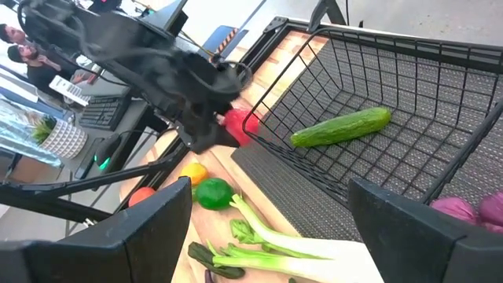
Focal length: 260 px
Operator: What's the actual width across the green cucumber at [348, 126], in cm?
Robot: Approx. 4.2 cm.
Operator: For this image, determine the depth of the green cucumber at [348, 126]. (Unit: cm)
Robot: Approx. 42.2 cm.
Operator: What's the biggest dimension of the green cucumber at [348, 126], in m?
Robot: Approx. 0.163 m.
